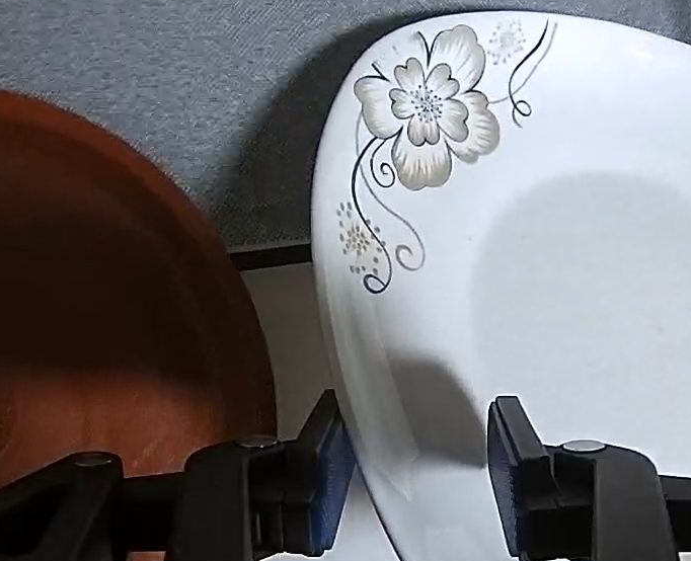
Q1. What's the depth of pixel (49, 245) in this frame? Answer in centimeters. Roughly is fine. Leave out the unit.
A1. 17

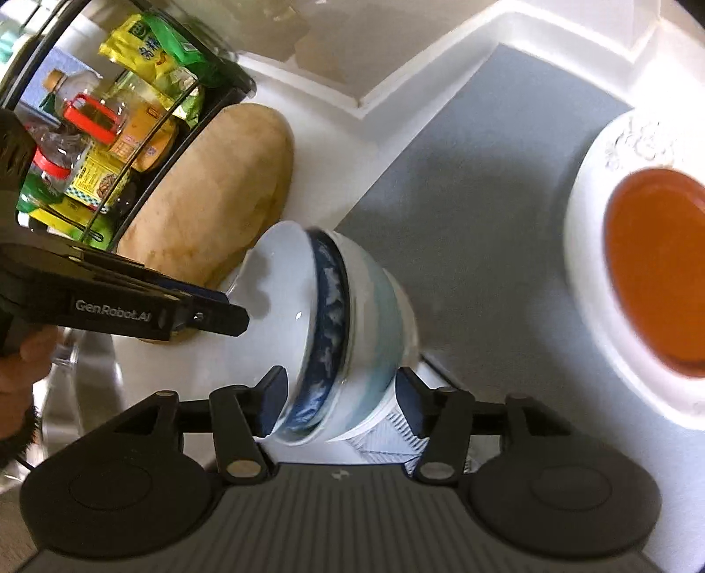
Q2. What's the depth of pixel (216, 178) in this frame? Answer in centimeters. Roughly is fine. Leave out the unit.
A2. 36

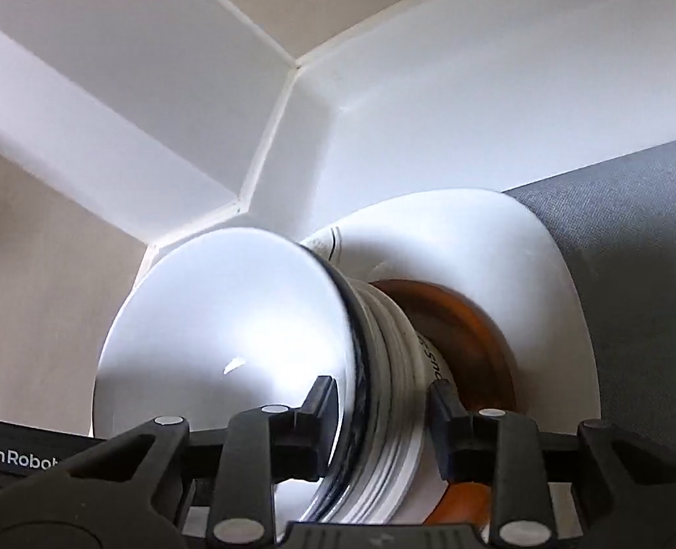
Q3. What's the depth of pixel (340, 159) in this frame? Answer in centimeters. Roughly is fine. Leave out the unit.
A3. 38

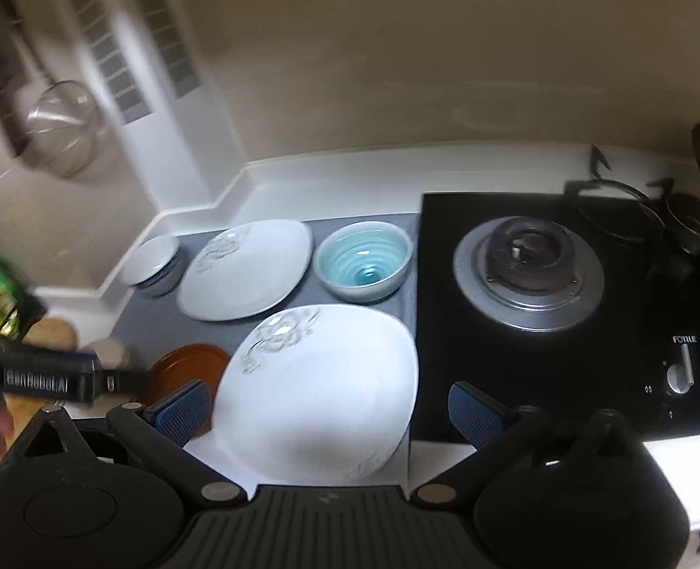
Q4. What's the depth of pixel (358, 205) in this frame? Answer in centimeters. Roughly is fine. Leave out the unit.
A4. 63

